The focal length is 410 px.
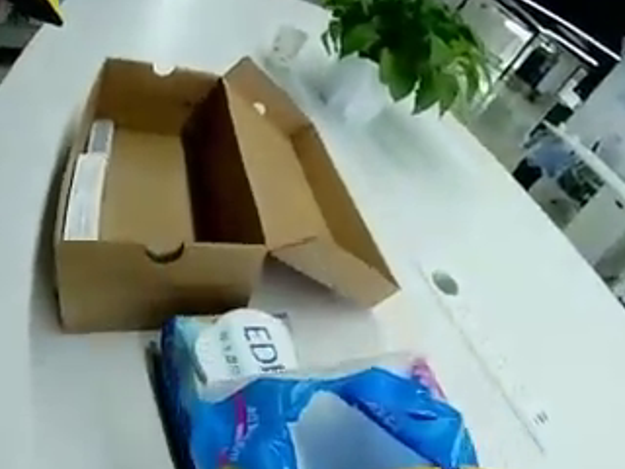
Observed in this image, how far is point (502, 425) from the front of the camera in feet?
1.177

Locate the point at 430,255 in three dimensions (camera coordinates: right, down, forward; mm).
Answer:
(163, 28, 555)

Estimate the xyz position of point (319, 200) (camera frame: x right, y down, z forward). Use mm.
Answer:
(7, -41, 499)

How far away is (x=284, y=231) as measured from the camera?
1.125 ft

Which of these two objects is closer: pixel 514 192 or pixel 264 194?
pixel 264 194

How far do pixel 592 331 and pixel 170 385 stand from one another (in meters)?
0.691

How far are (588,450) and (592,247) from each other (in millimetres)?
2838

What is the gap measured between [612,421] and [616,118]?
216.73 inches

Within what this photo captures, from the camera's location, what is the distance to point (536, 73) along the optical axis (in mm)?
5178

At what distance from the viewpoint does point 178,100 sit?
0.475 m

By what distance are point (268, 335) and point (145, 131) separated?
1.134 ft

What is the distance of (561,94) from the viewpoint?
4.969 metres

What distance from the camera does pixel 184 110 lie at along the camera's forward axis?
0.489m

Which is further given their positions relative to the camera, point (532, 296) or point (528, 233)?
point (528, 233)

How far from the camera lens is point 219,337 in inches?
9.87

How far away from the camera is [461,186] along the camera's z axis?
2.641 ft

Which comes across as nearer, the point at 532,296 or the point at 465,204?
the point at 532,296
